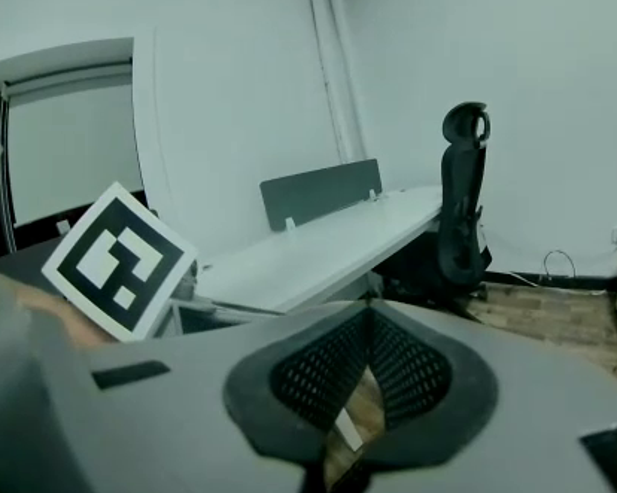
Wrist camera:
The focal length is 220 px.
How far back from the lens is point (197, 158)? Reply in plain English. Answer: Estimated at 0.949 metres.
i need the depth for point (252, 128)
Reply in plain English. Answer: 1.052 metres, roughly.
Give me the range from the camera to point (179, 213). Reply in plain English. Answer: I'd say 0.947 metres.
